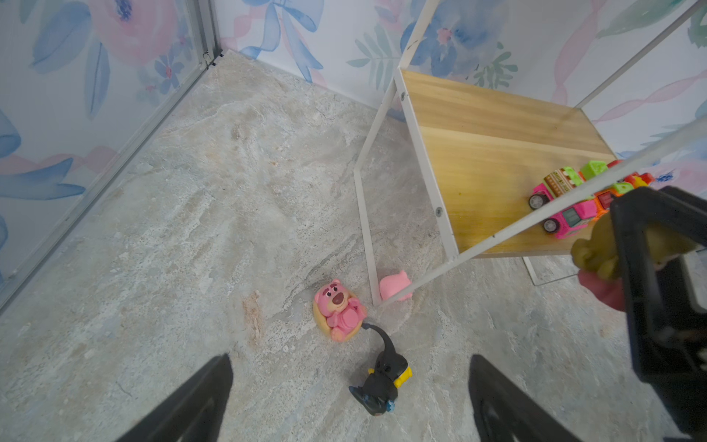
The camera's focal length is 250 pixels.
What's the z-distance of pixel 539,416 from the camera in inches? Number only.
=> 2.5
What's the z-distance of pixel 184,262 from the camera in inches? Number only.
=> 10.9
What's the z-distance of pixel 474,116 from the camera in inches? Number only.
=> 10.4
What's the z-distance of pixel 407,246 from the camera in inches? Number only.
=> 14.4
